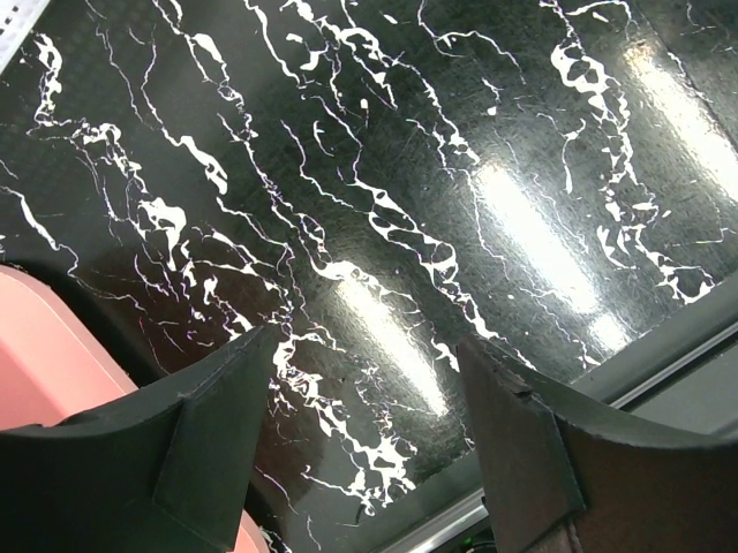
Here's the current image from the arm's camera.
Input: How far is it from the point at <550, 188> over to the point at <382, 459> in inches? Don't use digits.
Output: Ten inches
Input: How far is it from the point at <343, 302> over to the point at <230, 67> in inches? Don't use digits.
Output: Eight inches
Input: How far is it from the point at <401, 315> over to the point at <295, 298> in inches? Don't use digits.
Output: Three inches
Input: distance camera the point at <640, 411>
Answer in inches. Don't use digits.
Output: Thirteen inches
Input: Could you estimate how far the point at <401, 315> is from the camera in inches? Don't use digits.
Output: Thirteen inches
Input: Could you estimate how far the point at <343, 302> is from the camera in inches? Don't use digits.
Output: Fourteen inches
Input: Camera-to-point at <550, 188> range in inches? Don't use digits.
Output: Twelve inches
